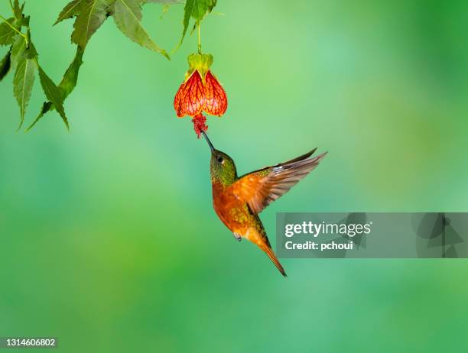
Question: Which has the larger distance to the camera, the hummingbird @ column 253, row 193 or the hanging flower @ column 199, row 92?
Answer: the hummingbird

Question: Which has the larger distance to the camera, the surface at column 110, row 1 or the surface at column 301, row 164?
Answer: the surface at column 301, row 164

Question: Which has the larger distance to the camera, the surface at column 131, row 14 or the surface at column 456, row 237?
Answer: the surface at column 456, row 237

